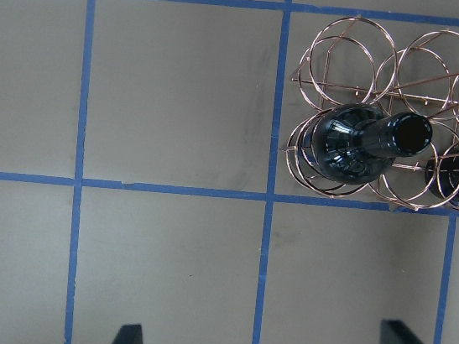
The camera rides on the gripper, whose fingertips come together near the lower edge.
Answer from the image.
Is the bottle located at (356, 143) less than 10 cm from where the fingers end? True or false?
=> False
